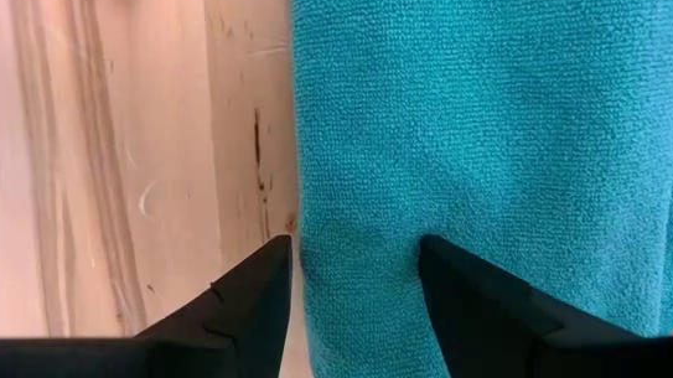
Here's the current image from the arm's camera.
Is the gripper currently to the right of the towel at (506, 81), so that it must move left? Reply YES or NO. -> NO.
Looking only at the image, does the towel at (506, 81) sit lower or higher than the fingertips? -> Higher.
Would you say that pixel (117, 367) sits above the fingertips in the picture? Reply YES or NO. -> NO.
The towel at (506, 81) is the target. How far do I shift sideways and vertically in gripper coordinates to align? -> Right 38 mm, then up 45 mm.
